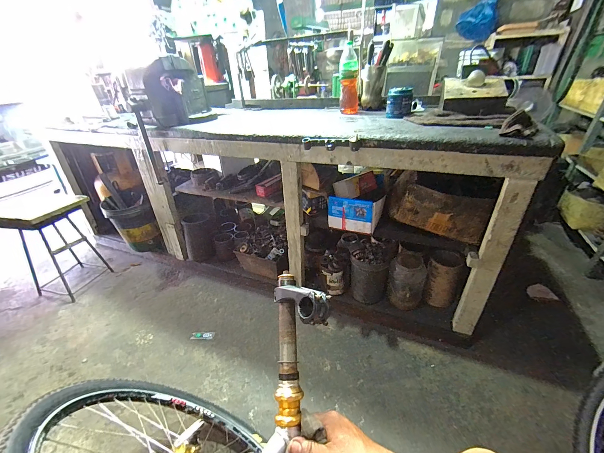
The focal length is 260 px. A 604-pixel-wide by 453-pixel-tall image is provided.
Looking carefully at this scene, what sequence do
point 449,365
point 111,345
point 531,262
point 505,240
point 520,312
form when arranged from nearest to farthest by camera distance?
point 505,240
point 449,365
point 111,345
point 520,312
point 531,262

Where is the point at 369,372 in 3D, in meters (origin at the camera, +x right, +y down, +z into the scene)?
(0.262, 0.572, 1.024)

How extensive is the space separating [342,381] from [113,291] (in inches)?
51.45

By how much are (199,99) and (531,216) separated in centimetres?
221.8

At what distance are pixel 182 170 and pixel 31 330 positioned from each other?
1.13 m

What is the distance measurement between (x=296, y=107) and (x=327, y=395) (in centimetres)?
138.8

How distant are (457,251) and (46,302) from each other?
2042 mm

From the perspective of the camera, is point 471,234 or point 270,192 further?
point 270,192

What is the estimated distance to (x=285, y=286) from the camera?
456mm

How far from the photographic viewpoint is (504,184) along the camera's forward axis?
764 millimetres

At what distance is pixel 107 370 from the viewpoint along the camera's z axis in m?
1.06

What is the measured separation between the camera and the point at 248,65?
56.22 inches

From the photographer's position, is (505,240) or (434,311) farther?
(434,311)

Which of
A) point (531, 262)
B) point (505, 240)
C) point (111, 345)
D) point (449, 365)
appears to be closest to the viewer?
point (505, 240)

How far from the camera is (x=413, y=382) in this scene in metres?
0.98

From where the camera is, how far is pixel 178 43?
198.4cm

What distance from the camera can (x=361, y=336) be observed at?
1155 millimetres

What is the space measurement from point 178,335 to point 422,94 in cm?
162.2

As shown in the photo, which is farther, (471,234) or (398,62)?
(398,62)

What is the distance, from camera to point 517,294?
1342 mm

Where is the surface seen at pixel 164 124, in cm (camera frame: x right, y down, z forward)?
(-58.7, -43.6, 111.7)

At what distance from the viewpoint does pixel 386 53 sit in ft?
3.62

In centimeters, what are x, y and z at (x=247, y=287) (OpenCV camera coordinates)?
(-29.2, 32.8, 140.7)
